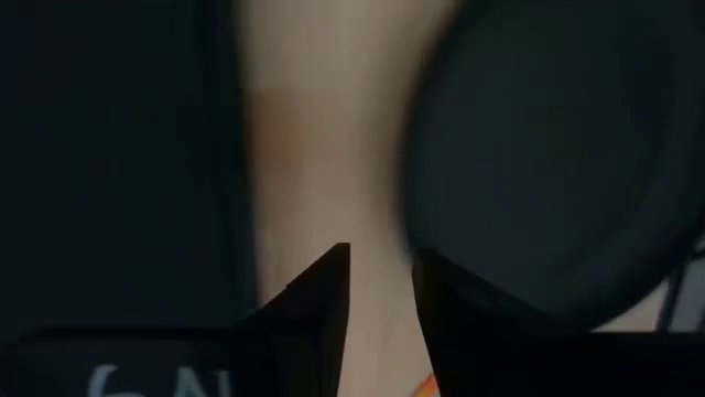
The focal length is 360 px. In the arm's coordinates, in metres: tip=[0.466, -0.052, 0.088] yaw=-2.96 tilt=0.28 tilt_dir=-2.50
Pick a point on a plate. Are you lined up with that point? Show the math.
Plate: pixel (550, 143)
Going straight down, the gripper lands at: (335, 202)
Offset right in the image ≈ 0.133 m
Offset up in the image ≈ 0.028 m
Image right, in the arm's axes = (cos(yaw), sin(yaw)) = (cos(-2.96), sin(-2.96)) = (-0.984, -0.181)
Image up, in the arm's axes = (-sin(yaw), cos(yaw)) = (0.181, -0.984)
Move = offset right × image right + offset up × image up = 0.133 × (-0.984, -0.181) + 0.028 × (0.181, -0.984) = (-0.126, -0.052) m
New position = tip + move = (0.466, -0.052) + (-0.126, -0.052) = (0.340, -0.104) m
Distance to move = √((-0.126)² + (-0.052)²) = 0.136 m
Lined up (within 0.02 m)? 0.136 ≥ 0.02, so no
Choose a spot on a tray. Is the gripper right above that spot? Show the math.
Tray: pixel (110, 143)
Going straight down, the gripper lands at: (335, 202)
Offset right in the image ≈ -0.099 m
Offset up in the image ≈ 0.033 m
Image right, in the arm's axes = (cos(yaw), sin(yaw)) = (cos(-2.96), sin(-2.96)) = (-0.984, -0.181)
Image up, in the arm's axes = (-sin(yaw), cos(yaw)) = (0.181, -0.984)
Move = offset right × image right + offset up × image up = -0.099 × (-0.984, -0.181) + 0.033 × (0.181, -0.984) = (0.103, -0.015) m
New position = tip + move = (0.466, -0.052) + (0.103, -0.015) = (0.569, -0.067) m
Distance to move = √(0.103² + (-0.015)²) = 0.104 m
Lined up (within 0.02 m)? 0.104 ≥ 0.02, so no
